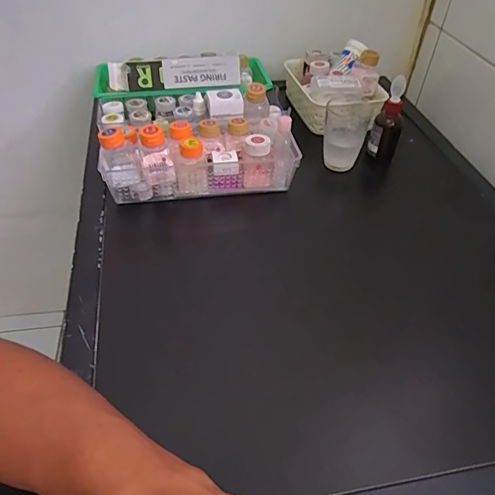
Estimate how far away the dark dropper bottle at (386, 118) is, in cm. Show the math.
Endpoints: (402, 75), (375, 158)
Actual size ≈ 13.4 cm
Size in pixels = √((402 - 375)² + (158 - 75)²) = 87 px
Focal length ≈ 440 px
Distance = focal length · actual size / size in pixels = 440 · 13.4 / 87 = 67.8 cm
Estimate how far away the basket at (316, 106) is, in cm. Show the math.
Endpoints: (297, 114), (382, 87)
Actual size ≈ 15.7 cm
Size in pixels = √((382 - 297)² + (114 - 87)²) = 89 px
Distance = focal length · actual size / size in pixels = 440 · 15.7 / 89 = 77.6 cm
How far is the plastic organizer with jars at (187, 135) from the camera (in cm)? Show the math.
Endpoints: (97, 155), (302, 155)
Actual size ≈ 31.9 cm
Size in pixels = 302 - 97 = 205 px
Distance = focal length · actual size / size in pixels = 440 · 31.9 / 205 = 68.5 cm
